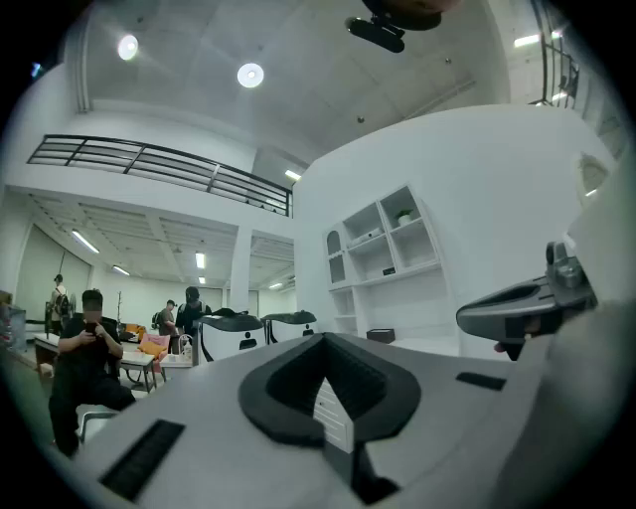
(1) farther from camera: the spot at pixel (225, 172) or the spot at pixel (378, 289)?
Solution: I'd go with the spot at pixel (225, 172).
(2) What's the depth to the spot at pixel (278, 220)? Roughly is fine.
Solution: The spot at pixel (278, 220) sits about 2.5 metres away.
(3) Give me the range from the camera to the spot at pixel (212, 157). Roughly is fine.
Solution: Roughly 2.3 metres from the viewpoint.
